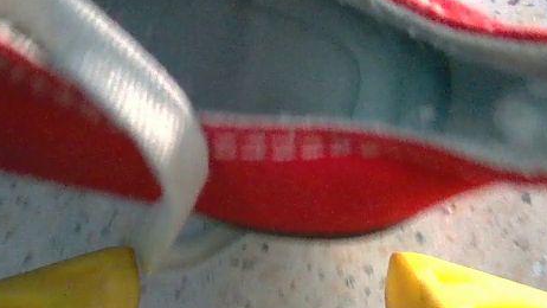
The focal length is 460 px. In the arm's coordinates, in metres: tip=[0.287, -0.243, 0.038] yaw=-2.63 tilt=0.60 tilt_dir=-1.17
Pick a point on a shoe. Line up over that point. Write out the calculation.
Shoe: pixel (62, 72)
Going straight down, the gripper lands at: (254, 252)
Offset right in the image ≈ -0.028 m
Offset up in the image ≈ 0.034 m
Image right, in the arm's axes = (cos(yaw), sin(yaw)) = (cos(-2.63), sin(-2.63)) = (-0.872, -0.490)
Image up, in the arm's axes = (-sin(yaw), cos(yaw)) = (0.490, -0.872)
Move = offset right × image right + offset up × image up = -0.028 × (-0.872, -0.490) + 0.034 × (0.490, -0.872) = (0.041, -0.016) m
Target = tip + move = (0.287, -0.243) + (0.041, -0.016) = (0.328, -0.259) m
Length of the move = √(0.041² + (-0.016)²) = 0.044 m
Lined up before moving (within 0.02 m)? 0.044 ≥ 0.02, so no
